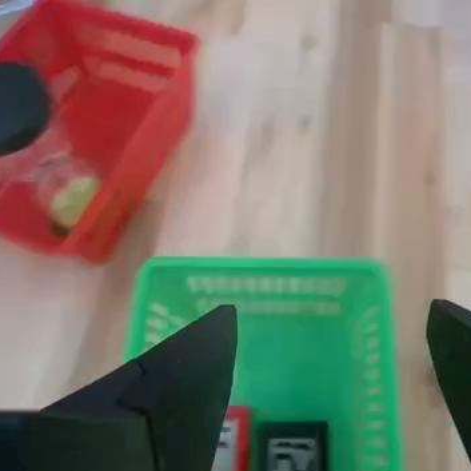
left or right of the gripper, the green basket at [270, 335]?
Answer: Left, I think.
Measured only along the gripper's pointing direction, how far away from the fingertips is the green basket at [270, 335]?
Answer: About 11.0 cm along the axis.
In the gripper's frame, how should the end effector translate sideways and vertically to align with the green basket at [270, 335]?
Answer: Shift 2.6 cm left and 7.3 cm down.
